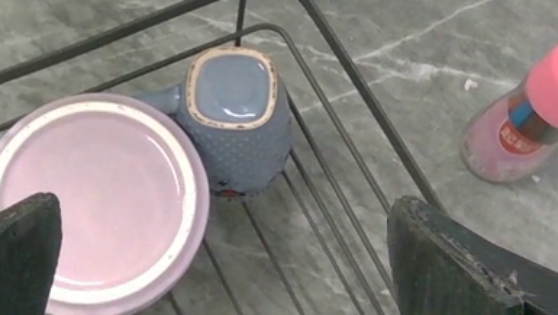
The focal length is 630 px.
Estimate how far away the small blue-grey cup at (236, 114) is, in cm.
29.7
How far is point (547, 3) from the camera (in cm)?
46.8
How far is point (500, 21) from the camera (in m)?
0.459
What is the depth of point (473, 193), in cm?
40.8
